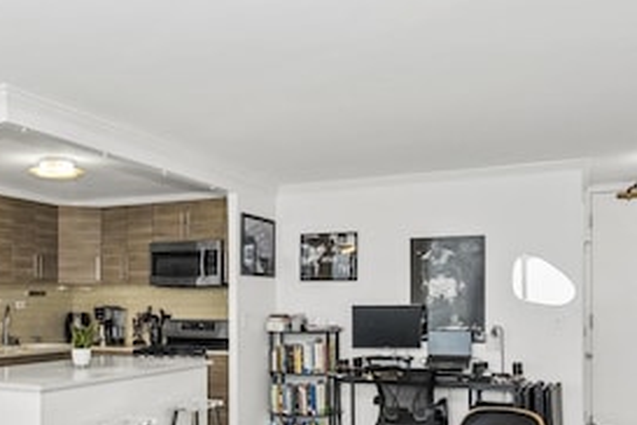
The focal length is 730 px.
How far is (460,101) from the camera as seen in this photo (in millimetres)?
4174

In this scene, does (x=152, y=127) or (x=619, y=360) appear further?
(x=619, y=360)

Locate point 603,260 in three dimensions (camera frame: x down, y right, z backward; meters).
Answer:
(0.47, 2.54, -6.97)

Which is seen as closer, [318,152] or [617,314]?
[318,152]

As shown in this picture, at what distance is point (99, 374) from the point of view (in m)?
3.98

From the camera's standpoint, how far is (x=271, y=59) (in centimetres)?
335

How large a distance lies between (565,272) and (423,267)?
43.5 inches

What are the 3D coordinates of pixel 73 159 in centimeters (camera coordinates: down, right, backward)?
(-39, -185, -537)

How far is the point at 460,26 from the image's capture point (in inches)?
121

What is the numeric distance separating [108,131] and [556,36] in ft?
8.27

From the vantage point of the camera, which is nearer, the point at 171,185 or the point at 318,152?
the point at 318,152

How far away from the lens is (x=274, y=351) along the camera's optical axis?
6387 millimetres

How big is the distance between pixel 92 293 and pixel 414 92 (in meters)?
4.99

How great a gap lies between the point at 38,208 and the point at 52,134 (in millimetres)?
3467

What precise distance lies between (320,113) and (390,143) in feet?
3.24

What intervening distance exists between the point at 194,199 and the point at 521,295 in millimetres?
3058

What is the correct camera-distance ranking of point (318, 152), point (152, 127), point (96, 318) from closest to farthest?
point (152, 127), point (318, 152), point (96, 318)

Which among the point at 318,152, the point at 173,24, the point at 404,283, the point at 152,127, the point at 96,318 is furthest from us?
the point at 96,318

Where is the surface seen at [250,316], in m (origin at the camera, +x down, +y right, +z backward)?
(0.90, -0.59, -6.17)

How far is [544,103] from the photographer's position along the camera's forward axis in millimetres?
4285

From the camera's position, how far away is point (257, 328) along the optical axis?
20.6ft

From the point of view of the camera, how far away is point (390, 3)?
110 inches

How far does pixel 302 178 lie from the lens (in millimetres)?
6487
